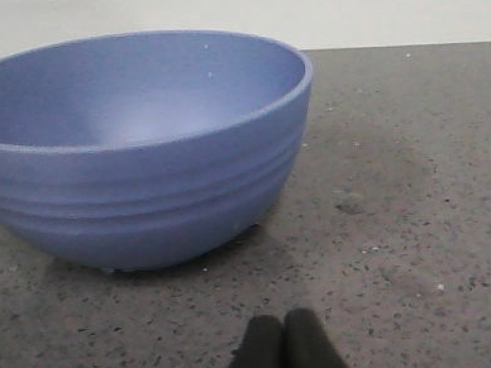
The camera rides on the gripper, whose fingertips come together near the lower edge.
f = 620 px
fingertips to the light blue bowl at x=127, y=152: 9.6 cm
